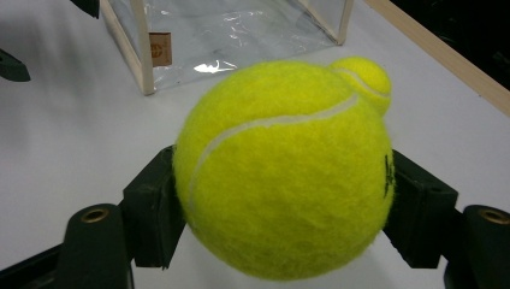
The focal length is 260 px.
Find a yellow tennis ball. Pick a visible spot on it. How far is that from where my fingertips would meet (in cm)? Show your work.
Where the fingertips would meet: at (275, 159), depth ≈ 11.2 cm
Yellow tennis ball: at (284, 169), depth ≈ 5.7 cm
Ahead = object depth - fingertip depth = 5.7 - 11.2 = -5.5 cm
Right of the fingertips ≈ -0.2 cm
Down from the fingertips ≈ -0.1 cm
Distance = √(ahead² + right² + down²) = √((-5.5)² + (-0.2)² + (-0.1)²) = 5.5 cm
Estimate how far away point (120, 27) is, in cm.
27.8
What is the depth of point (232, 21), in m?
0.33
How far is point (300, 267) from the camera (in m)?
0.06
